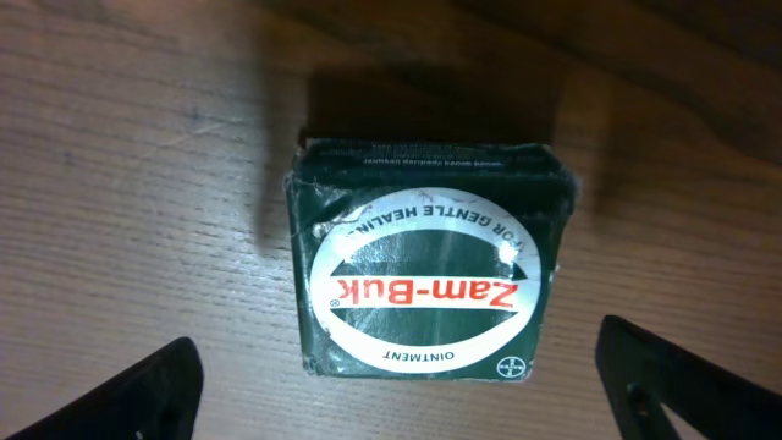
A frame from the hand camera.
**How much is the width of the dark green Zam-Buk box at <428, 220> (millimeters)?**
61mm

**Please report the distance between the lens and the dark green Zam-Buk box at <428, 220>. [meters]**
0.088m

